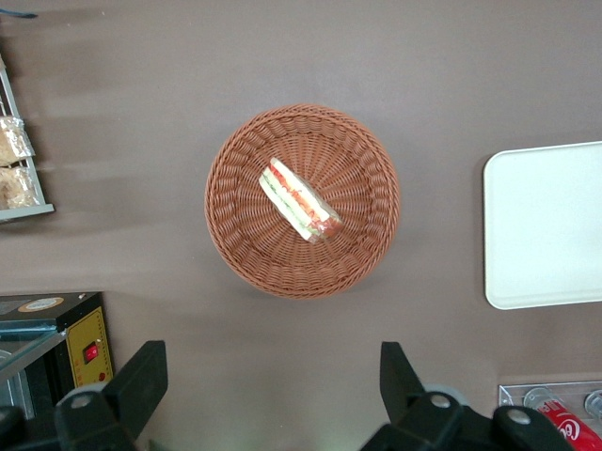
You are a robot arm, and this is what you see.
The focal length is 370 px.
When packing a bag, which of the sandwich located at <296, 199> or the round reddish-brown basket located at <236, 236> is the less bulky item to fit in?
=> The sandwich
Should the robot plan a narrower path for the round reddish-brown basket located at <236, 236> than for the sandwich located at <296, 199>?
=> No
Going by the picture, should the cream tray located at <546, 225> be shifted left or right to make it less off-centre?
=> Left
